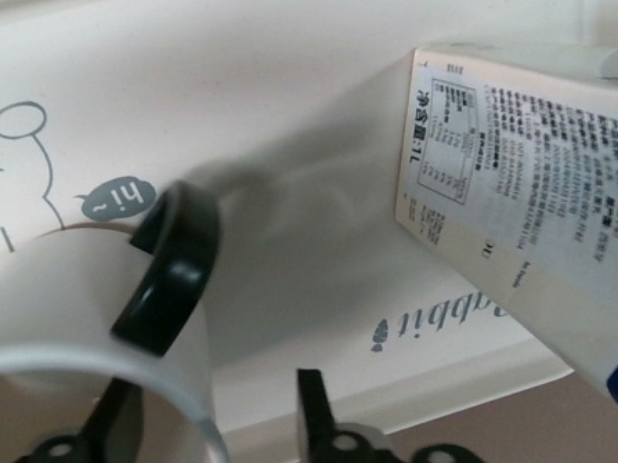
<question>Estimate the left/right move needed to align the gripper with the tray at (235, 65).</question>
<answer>right by 4 mm</answer>
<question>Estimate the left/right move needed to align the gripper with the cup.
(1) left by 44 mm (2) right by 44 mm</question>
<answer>(1) left by 44 mm</answer>
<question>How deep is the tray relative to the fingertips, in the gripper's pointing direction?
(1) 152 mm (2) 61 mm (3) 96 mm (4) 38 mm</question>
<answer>(4) 38 mm</answer>
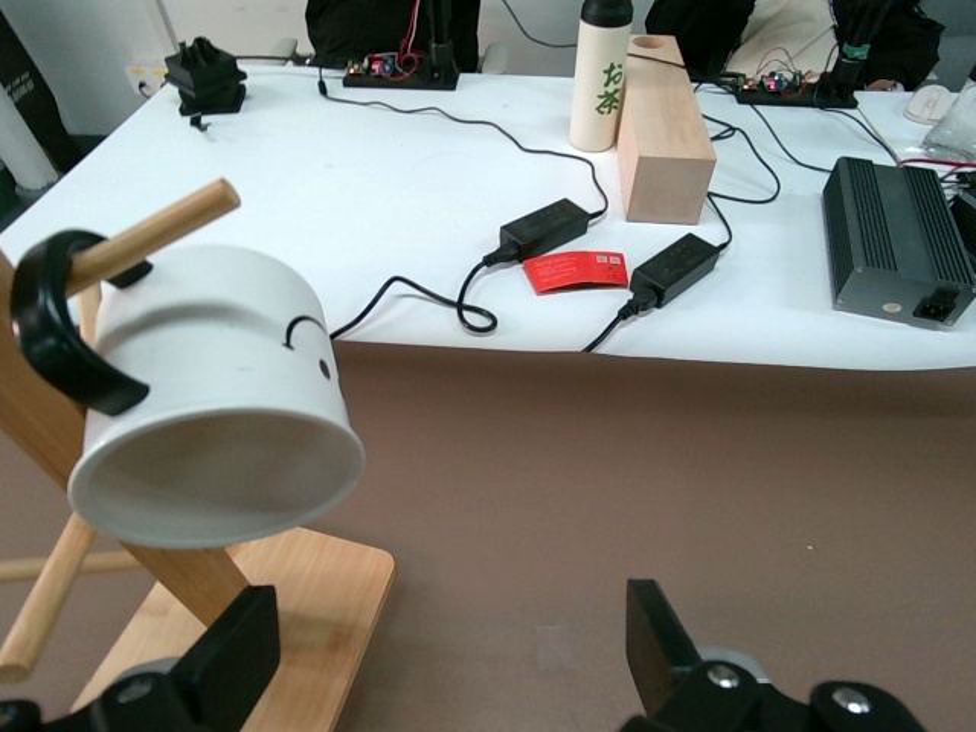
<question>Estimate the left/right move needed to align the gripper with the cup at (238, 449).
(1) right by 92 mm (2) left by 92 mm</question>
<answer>(2) left by 92 mm</answer>
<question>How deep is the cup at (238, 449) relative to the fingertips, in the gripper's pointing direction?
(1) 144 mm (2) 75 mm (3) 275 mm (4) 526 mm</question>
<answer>(2) 75 mm</answer>
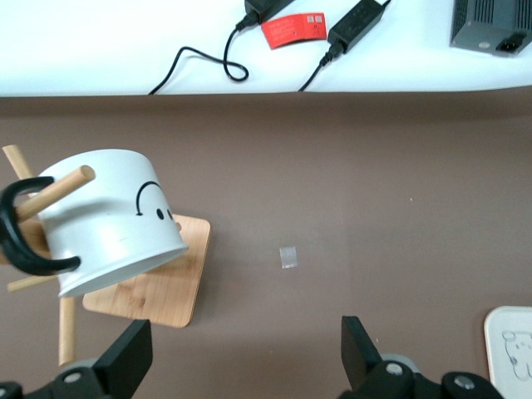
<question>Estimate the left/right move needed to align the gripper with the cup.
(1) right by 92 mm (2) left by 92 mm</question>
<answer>(2) left by 92 mm</answer>
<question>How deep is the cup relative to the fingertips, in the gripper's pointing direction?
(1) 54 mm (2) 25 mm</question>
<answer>(1) 54 mm</answer>
